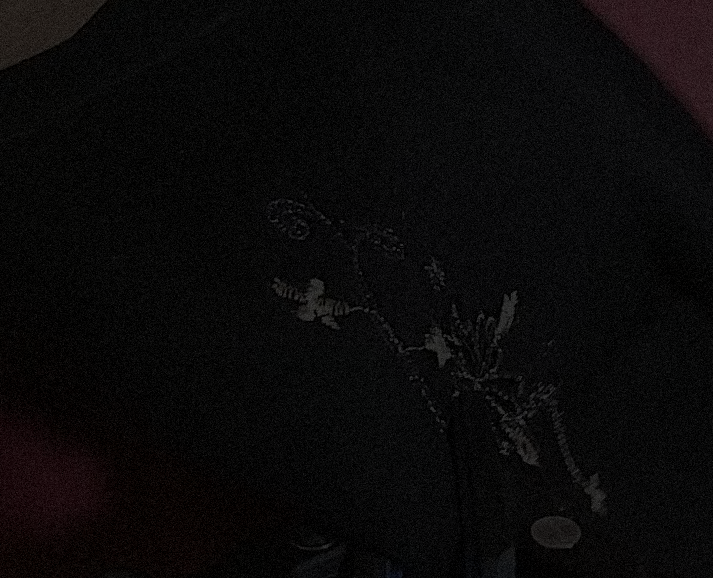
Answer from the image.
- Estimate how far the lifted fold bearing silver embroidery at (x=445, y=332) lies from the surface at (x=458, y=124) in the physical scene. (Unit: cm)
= 8.4
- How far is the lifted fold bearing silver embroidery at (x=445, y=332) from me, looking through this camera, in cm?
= 17.9
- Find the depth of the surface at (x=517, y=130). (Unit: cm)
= 23.7
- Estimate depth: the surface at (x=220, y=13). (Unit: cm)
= 18.5
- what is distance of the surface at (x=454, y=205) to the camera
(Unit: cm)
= 20.2
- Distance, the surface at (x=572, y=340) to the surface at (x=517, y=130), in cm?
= 8.6
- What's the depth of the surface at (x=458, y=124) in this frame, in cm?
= 22.0
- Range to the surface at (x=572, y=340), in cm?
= 21.0
